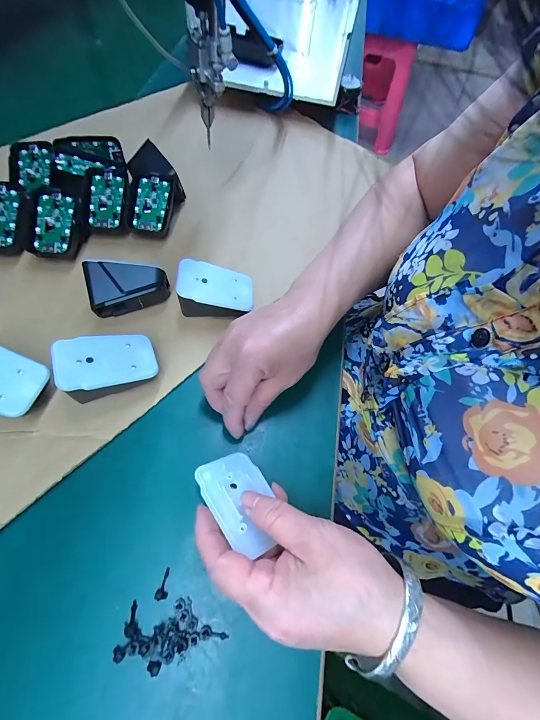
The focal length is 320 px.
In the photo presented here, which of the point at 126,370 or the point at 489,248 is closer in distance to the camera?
the point at 489,248

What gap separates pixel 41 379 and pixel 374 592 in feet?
0.849

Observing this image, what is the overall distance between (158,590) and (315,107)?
2.023ft

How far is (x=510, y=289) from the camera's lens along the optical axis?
0.172m

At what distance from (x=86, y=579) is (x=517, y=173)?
1.167ft

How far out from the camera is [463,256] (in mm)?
196

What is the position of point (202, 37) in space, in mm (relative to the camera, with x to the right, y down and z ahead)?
(-56, -264, 262)

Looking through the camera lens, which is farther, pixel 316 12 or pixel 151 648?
pixel 316 12

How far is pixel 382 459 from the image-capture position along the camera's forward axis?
0.937ft

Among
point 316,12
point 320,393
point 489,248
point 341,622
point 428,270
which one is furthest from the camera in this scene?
point 316,12

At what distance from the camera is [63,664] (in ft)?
0.628

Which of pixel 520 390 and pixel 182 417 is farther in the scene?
pixel 182 417

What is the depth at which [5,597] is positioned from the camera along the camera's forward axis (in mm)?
201

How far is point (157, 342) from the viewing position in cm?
30.1

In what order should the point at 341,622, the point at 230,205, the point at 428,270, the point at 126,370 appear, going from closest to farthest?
1. the point at 341,622
2. the point at 428,270
3. the point at 126,370
4. the point at 230,205

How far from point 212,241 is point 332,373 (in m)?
0.229

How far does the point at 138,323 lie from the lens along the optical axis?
0.998ft

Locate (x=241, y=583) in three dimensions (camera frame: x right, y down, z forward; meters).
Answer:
(-0.015, 0.117, 0.170)

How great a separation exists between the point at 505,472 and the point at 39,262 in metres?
0.404

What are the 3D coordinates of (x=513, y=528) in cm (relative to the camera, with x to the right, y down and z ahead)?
(12.5, 8.7, 16.8)

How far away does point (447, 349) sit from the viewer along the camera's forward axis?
191 mm

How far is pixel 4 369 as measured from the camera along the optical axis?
23.6 cm

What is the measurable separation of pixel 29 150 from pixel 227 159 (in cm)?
22.4
